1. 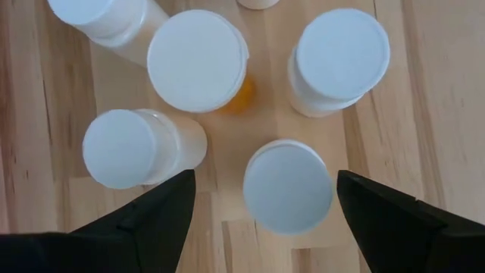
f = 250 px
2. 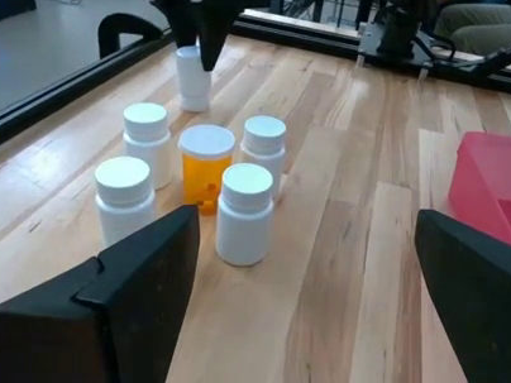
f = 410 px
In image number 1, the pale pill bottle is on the right.
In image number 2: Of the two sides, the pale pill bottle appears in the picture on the left.
